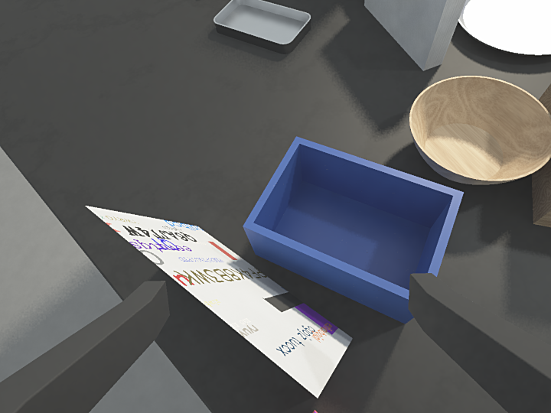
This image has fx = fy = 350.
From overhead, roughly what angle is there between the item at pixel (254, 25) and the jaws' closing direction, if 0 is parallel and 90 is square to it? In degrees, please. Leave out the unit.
33
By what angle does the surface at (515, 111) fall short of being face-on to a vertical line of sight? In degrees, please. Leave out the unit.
62
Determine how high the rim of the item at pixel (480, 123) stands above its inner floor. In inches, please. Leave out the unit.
1.4
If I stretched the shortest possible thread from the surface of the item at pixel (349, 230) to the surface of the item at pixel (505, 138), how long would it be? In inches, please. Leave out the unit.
1.0
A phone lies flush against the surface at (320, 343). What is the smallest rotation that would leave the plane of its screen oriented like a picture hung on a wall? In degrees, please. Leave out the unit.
22
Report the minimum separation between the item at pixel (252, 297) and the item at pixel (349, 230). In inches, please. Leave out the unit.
0.4
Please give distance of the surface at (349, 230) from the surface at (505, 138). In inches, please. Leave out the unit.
6.4
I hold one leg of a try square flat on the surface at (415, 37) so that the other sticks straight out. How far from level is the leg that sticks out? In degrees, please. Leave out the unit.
0
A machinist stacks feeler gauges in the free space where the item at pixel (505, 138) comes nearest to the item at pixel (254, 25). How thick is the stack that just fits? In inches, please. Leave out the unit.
6.5
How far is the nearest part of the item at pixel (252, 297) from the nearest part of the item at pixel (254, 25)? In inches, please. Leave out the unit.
8.9
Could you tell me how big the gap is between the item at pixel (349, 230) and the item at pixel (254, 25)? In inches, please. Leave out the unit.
6.6
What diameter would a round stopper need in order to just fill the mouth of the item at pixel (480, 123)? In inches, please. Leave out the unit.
4.1
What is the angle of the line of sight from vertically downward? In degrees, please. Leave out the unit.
29
